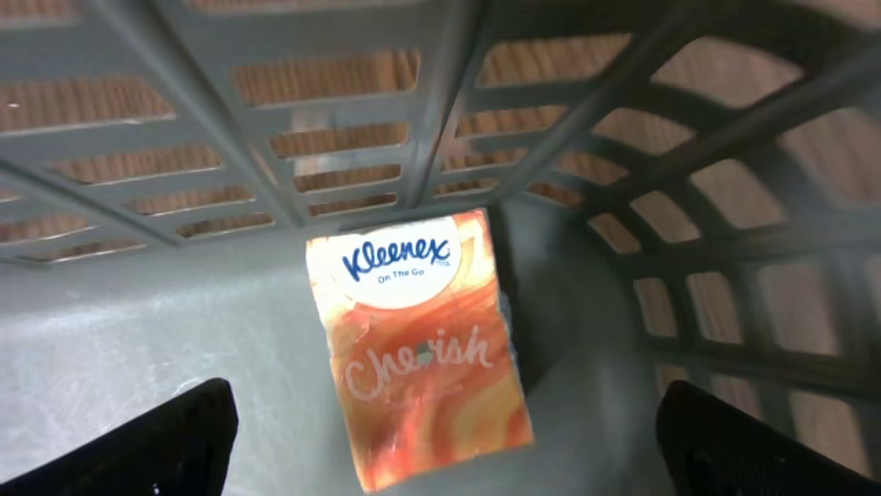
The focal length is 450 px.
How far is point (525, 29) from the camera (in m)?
0.063
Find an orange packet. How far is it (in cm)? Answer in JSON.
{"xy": [402, 277], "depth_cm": 13.0}
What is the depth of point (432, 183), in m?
0.127
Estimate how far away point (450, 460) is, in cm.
12.6
